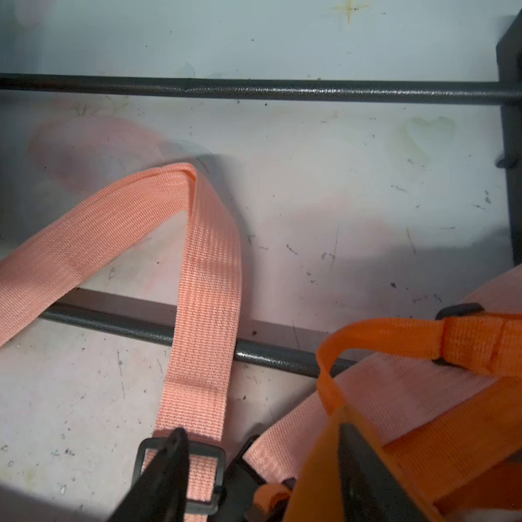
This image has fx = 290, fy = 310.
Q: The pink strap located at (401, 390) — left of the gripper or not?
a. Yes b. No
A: b. No
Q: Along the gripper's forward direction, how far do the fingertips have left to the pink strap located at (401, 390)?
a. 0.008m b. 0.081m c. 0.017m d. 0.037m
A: d. 0.037m
